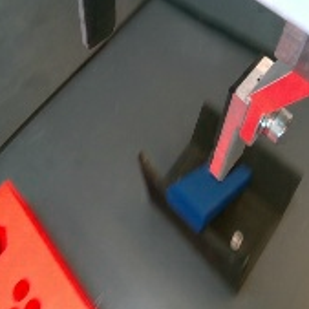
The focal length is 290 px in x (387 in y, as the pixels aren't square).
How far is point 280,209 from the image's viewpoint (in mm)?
304

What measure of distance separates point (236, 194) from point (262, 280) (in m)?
0.067

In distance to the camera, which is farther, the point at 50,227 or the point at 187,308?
the point at 50,227

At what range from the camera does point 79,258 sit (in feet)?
1.062

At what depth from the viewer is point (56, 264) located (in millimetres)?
272

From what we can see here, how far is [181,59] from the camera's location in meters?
0.429

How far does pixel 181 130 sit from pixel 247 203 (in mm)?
109

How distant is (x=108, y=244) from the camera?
0.326 meters

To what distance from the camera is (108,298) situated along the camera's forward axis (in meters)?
0.302

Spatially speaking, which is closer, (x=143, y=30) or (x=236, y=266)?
(x=236, y=266)

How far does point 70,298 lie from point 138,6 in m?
0.371

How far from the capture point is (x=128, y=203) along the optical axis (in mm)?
344

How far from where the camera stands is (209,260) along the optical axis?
0.943ft

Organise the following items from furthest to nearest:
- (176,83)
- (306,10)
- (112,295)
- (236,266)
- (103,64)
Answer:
(103,64) > (176,83) > (112,295) > (236,266) > (306,10)

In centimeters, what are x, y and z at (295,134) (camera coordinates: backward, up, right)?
(-35.1, 1.8, 16.7)

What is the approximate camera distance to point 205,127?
1.132 feet

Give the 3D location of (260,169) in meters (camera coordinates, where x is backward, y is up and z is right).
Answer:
(-0.311, -0.011, 0.112)

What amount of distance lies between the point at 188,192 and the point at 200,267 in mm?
79

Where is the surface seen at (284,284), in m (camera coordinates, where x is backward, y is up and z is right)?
(-0.285, -0.094, 0.125)

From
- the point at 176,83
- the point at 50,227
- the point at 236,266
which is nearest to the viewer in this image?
the point at 236,266

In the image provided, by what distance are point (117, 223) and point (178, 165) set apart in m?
0.089

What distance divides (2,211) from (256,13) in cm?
37.7

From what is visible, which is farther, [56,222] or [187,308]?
[56,222]
